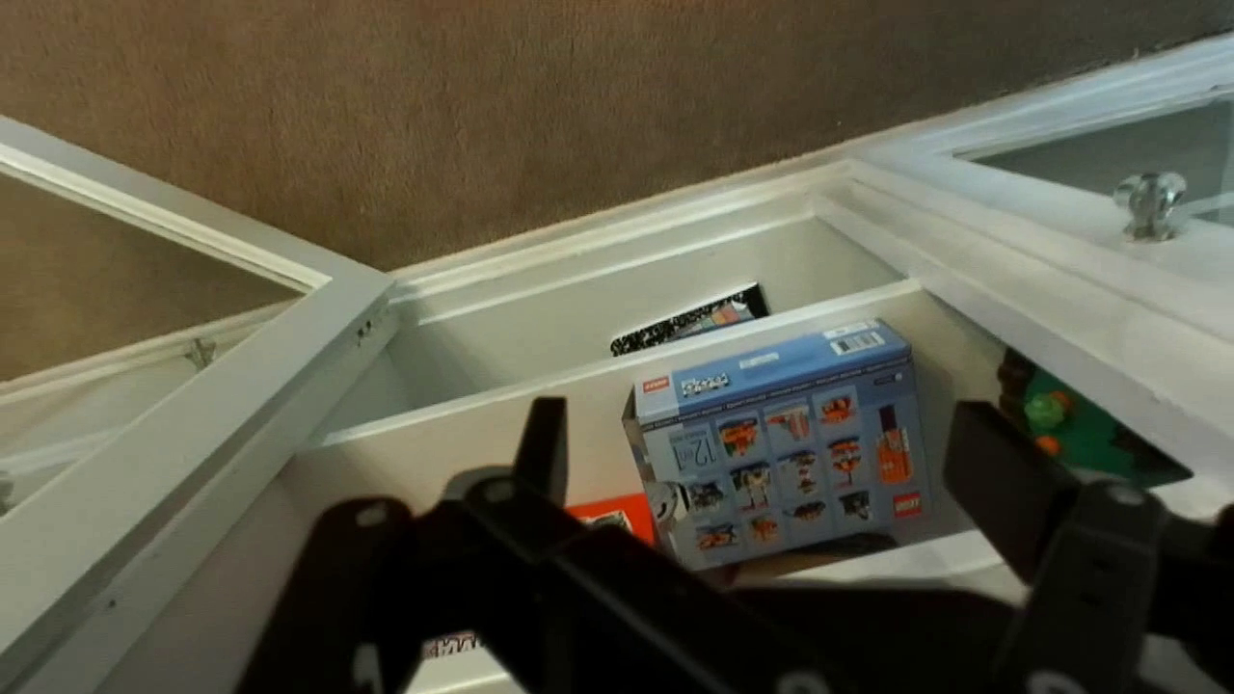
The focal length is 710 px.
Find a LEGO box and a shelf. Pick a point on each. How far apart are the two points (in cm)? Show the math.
LEGO box: pixel (799, 452), depth ≈ 49.9 cm
Shelf: pixel (414, 447), depth ≈ 56.4 cm
Offset in the image plane ≈ 29.1 cm
Depth offset = 56.4 - 49.9 = 6.5 cm
Total distance = √(offset in the image plane² + depth offset²) = √(29.1² + 6.5²) = 29.8 cm
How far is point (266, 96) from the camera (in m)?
0.83
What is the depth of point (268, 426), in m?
0.53
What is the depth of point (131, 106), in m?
0.83
